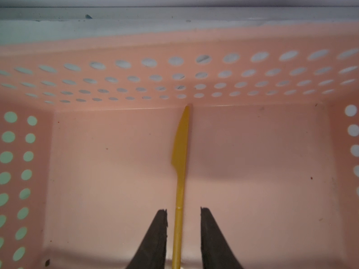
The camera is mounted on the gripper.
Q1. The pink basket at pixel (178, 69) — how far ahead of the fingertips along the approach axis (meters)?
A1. ~0.032 meters

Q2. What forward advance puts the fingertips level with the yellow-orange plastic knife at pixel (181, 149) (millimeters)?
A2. ~56 millimeters

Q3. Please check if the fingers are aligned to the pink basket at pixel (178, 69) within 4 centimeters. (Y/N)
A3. N

